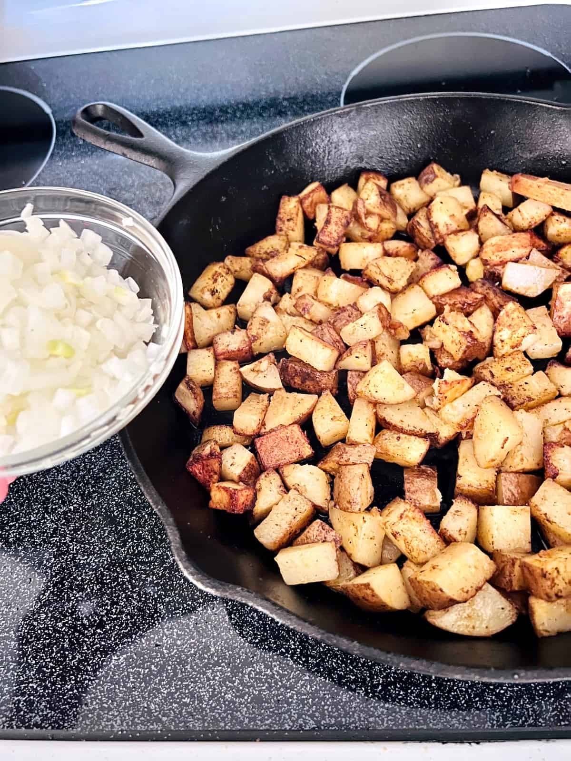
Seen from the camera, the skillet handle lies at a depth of 57.7 centimetres.
